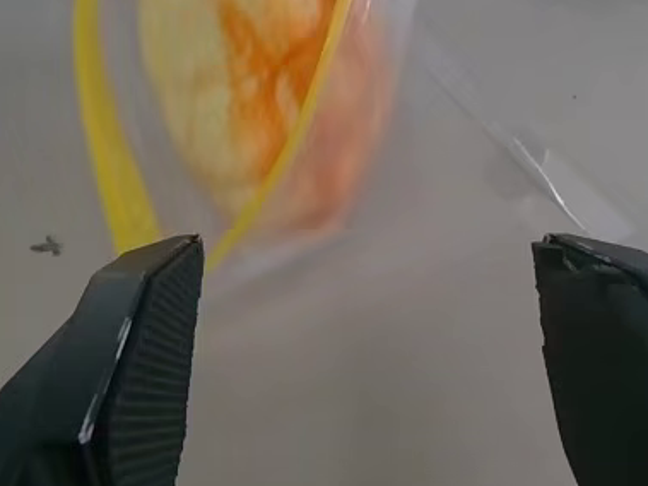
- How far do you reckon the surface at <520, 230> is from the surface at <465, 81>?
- 0.10 m.
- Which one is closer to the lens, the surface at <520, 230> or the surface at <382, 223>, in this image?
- The surface at <382, 223>.
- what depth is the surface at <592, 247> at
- 0.09 m.
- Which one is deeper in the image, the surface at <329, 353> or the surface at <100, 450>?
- The surface at <329, 353>.
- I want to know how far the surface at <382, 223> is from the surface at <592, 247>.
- 0.15 m.
